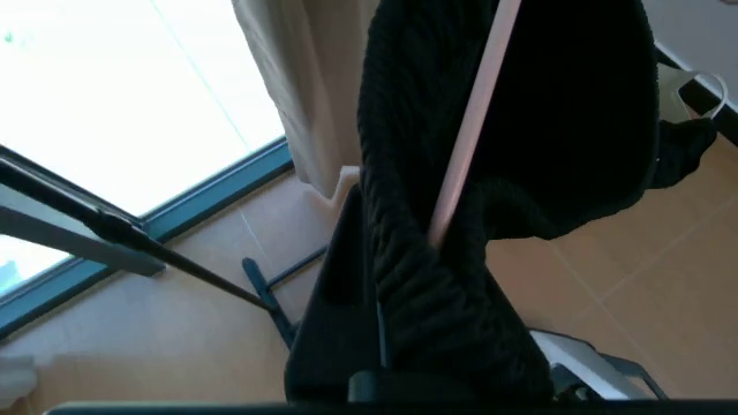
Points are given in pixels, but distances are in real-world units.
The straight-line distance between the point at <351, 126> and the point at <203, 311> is 748 mm.
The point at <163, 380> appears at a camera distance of 1117 mm.
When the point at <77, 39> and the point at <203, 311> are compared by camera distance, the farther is the point at <203, 311>.
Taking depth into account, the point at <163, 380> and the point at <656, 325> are 1516 mm apart.
